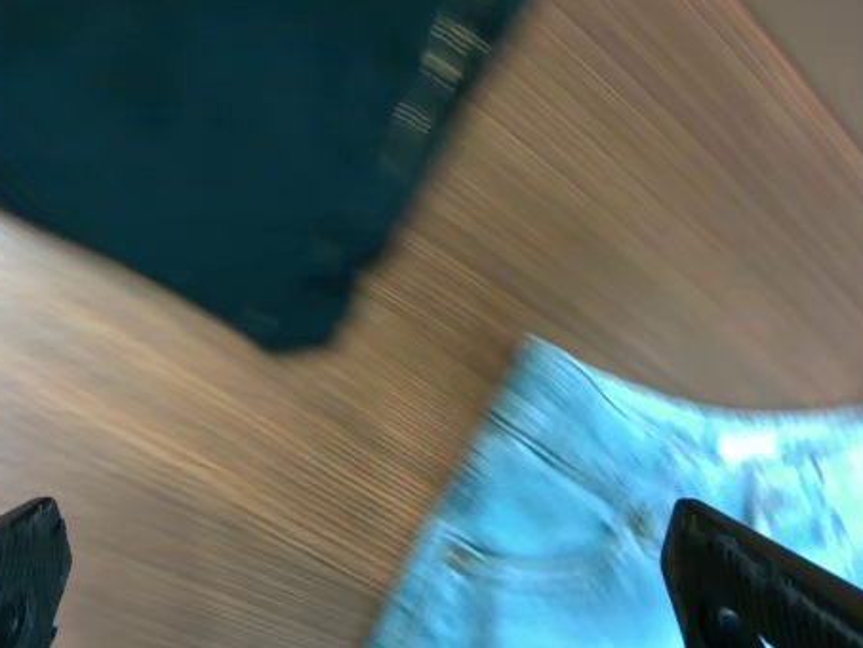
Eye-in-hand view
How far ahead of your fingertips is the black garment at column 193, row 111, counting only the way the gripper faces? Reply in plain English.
Moving straight along its axis, the tool tip reaches the level of the black garment at column 193, row 111 after 0.125 metres.
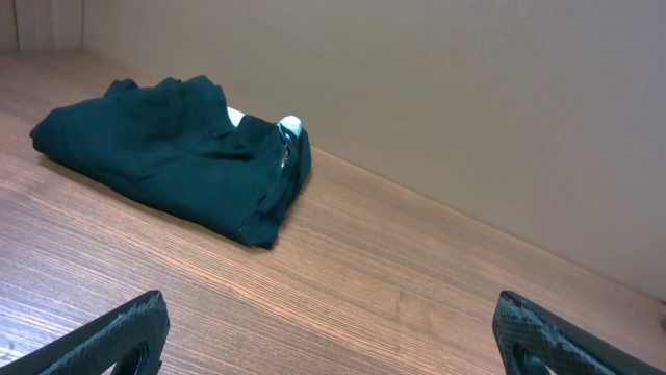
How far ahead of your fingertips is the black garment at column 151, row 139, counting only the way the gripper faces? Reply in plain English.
Moving straight along its axis, the tool tip reaches the level of the black garment at column 151, row 139 after 0.288 metres.
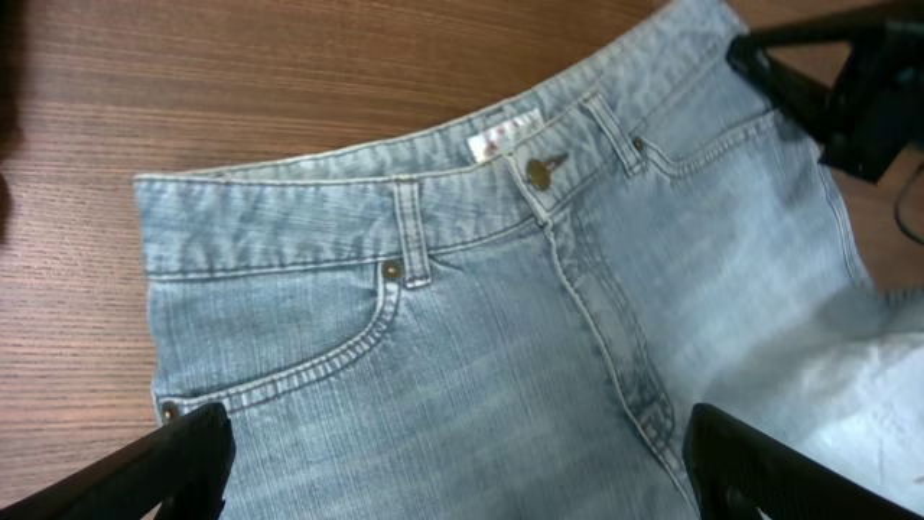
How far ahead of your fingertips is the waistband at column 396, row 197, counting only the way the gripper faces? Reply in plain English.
Moving straight along its axis, the tool tip reaches the level of the waistband at column 396, row 197 after 0.152 metres.
